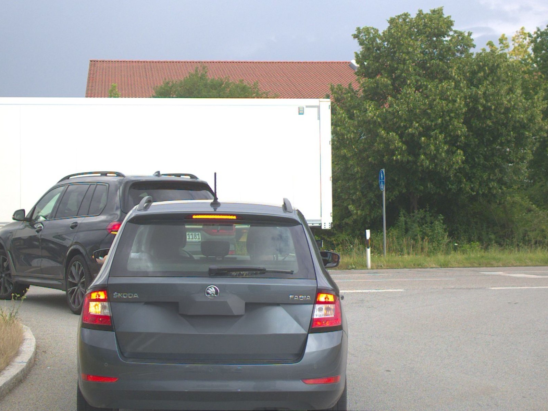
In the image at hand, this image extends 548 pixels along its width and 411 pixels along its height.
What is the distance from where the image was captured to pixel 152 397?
6419mm

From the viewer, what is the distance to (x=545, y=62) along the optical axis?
48316 millimetres

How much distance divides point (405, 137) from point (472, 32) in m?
5.60

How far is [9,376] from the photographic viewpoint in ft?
29.4

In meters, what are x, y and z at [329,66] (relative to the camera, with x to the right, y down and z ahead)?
(3.18, -7.90, 67.10)

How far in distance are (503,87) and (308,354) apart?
33.1 m

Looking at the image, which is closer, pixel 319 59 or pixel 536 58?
pixel 536 58

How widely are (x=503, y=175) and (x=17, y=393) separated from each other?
31.9m

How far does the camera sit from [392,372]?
10.2m

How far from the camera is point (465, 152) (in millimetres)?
39614

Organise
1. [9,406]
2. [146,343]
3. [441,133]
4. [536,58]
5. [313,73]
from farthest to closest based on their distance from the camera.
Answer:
[313,73], [536,58], [441,133], [9,406], [146,343]

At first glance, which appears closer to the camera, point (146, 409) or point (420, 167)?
point (146, 409)

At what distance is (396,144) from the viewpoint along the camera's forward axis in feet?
124

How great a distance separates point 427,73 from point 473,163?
11.5ft

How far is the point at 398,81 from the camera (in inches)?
1519

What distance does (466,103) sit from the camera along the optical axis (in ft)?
122

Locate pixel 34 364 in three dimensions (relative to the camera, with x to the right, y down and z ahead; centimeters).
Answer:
(-198, 131, 970)

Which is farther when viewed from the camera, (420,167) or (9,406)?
(420,167)

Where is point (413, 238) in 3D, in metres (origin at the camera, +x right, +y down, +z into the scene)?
(4.61, 1.09, 38.89)

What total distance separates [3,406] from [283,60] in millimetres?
60600

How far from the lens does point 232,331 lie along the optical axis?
21.7 ft

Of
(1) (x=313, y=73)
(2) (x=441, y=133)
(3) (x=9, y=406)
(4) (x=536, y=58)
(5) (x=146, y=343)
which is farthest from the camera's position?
(1) (x=313, y=73)

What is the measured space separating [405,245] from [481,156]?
4037 millimetres
